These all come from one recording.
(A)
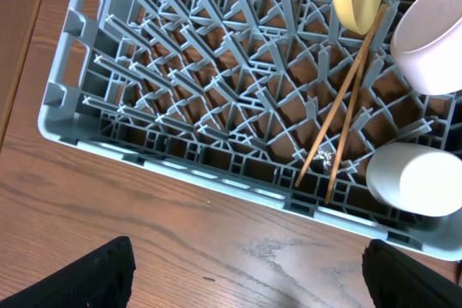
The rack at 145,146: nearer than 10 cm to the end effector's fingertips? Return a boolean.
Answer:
False
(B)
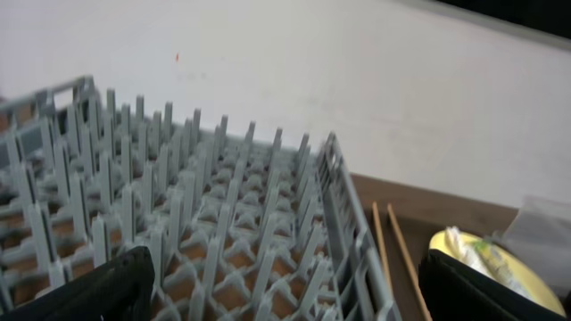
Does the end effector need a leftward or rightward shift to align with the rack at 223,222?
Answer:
Left.
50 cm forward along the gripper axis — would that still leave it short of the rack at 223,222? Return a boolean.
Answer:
False
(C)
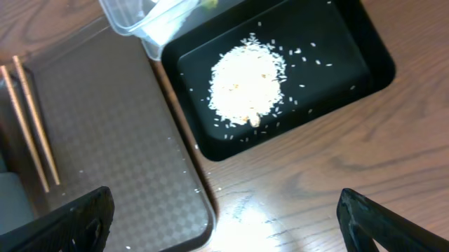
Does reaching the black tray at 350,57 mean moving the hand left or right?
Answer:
Right.
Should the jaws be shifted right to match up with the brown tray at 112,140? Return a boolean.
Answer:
False
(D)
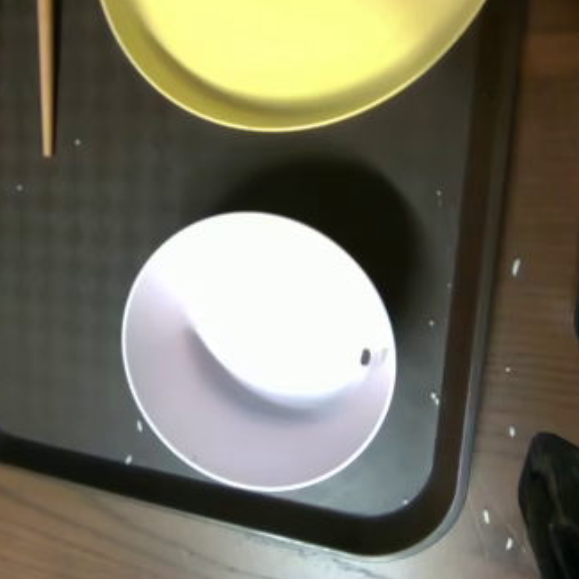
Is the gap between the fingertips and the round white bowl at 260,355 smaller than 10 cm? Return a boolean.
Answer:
False
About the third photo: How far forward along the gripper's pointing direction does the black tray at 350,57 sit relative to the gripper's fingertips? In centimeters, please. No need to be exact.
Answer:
Approximately 26 cm.
